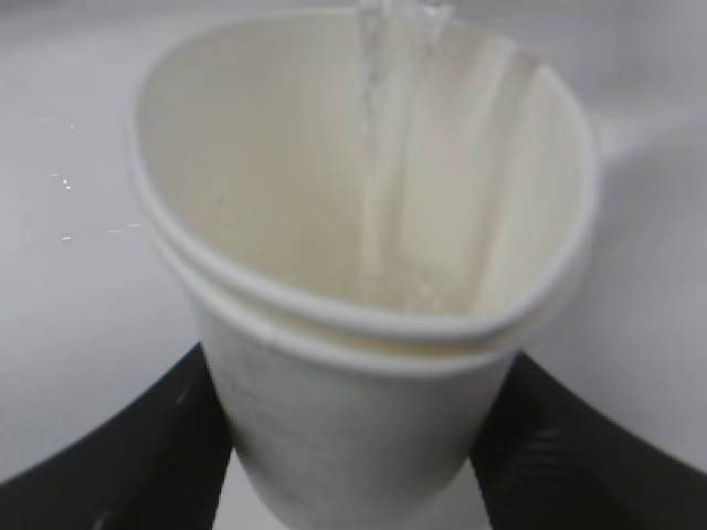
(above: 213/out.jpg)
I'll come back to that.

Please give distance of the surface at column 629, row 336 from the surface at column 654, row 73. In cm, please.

14.0 centimetres.

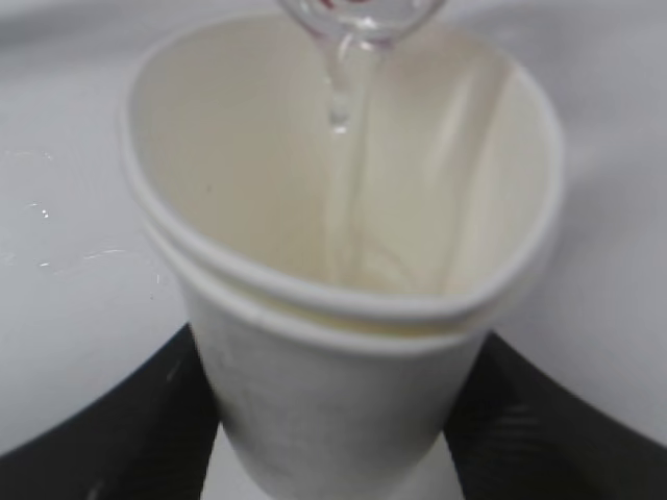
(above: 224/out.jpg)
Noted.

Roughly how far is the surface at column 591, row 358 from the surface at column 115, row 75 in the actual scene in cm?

31.5 centimetres.

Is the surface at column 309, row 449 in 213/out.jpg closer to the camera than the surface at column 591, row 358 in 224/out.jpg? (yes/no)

Yes.

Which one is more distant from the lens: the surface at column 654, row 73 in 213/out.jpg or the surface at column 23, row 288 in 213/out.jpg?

The surface at column 654, row 73 in 213/out.jpg.

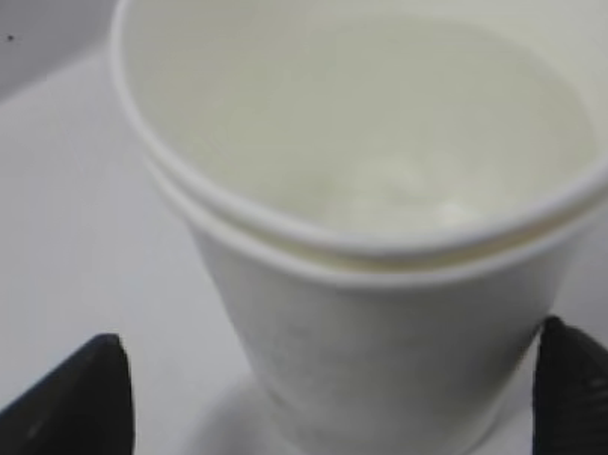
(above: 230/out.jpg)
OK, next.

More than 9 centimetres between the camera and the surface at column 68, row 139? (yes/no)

Yes.

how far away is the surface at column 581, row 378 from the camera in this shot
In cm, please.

10.0 centimetres.

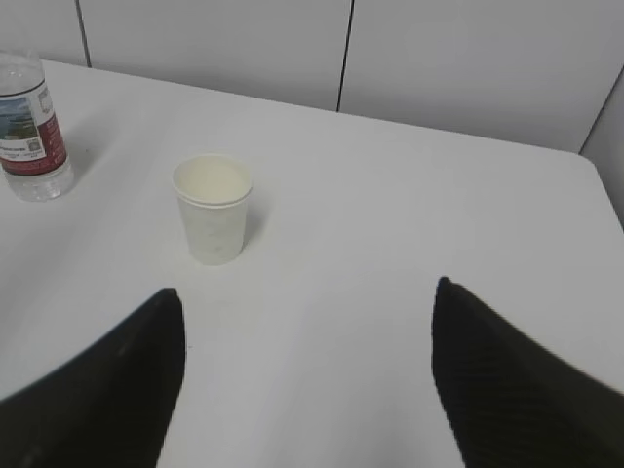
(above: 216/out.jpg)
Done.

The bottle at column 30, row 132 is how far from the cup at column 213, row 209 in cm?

20.6 centimetres.

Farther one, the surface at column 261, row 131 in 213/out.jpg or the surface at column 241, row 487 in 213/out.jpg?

The surface at column 241, row 487 in 213/out.jpg.

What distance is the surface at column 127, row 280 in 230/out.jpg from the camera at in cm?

17.8 centimetres.

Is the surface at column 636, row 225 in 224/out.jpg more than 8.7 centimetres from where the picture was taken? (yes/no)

Yes.

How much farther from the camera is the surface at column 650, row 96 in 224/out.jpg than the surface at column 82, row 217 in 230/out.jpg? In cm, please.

6.6 centimetres.

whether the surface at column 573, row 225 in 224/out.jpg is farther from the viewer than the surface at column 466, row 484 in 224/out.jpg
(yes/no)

Yes.

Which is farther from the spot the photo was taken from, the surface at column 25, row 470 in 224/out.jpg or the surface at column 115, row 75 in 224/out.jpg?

The surface at column 115, row 75 in 224/out.jpg.

